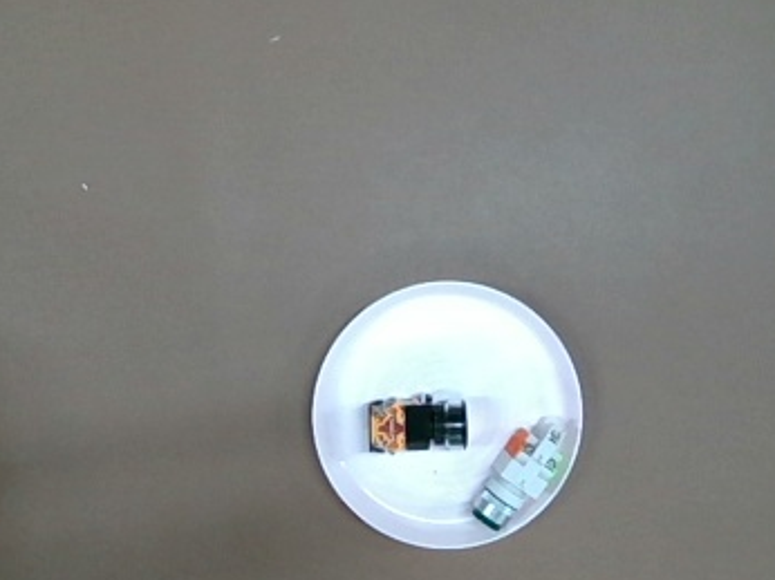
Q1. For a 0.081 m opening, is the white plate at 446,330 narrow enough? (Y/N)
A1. N

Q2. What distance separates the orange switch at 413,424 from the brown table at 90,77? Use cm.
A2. 32.8

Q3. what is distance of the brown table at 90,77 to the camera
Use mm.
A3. 601

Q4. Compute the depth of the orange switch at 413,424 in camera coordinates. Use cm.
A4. 58.2

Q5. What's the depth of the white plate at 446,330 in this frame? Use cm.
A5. 60.4

